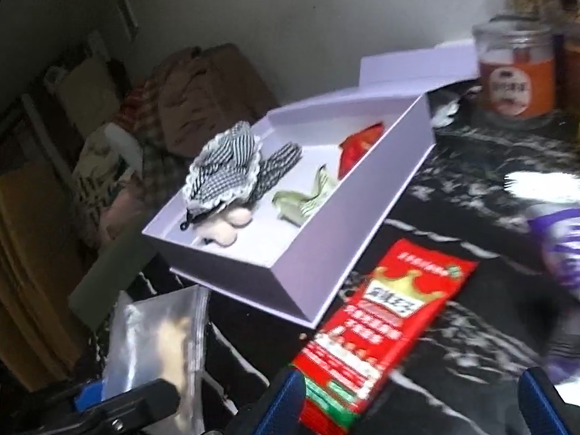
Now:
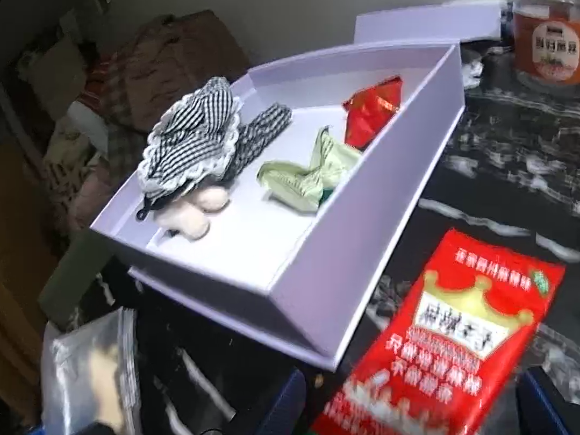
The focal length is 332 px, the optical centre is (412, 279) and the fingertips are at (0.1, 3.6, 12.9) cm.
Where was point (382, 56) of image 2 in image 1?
[369, 105]
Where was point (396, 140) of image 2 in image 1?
[366, 171]
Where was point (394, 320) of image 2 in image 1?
[352, 296]
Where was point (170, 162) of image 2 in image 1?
[207, 188]
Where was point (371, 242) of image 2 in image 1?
[344, 247]
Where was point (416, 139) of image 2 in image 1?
[384, 171]
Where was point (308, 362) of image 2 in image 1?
[297, 326]
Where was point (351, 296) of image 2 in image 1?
[328, 281]
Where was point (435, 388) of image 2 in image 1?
[370, 336]
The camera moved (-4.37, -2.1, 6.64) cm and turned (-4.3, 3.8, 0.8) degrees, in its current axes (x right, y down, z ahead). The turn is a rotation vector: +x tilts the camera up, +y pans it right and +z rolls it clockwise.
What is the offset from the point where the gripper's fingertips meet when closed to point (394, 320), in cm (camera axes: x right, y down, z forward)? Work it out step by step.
Same point in image 1: (352, 296)
Lens distortion: small
With the camera's turn undone = (352, 296) rotated by (4.3, -3.8, -0.8) degrees = (329, 272)
Disparity in x = 329 - 394 = -65 px
Pixels from centre = 329 - 412 = -83 px
Depth = (focal length · move right - pixels from centre · move ahead) / disparity = (332 · (-4.37) - (-83) · 6.64) / (-65) = (-1450.84 - (-551.12)) / (-65) = -899.72 / (-65) = 13.8 cm
Right of the camera = (x - centre x) · depth / focal length = (394 - 412) · 13.8 / 332 = -0.7 cm
Down from the camera = (y - centre y) · depth / focal length = (320 - 279) · 13.8 / 332 = 1.7 cm
From the fingertips = (right, down, depth) - fingertips = (-0.7, 1.7, 13.8) - (0.1, 3.6, 12.9) = (-0.8, -1.9, 0.9) cm
Between the fingers? maybe
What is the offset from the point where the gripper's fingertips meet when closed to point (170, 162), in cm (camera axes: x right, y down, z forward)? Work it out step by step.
Same point in image 1: (207, 188)
Lens distortion: too large to triangulate
Estimated depth ≈ 17.1 cm
Right of the camera ≈ -16.6 cm
Down from the camera ≈ -8.0 cm
From the fingertips = (right, down, depth) - fingertips = (-16.6, -8.0, 17.1) - (0.1, 3.6, 12.9) = (-16.7, -11.6, 4.2) cm
Between the fingers? no
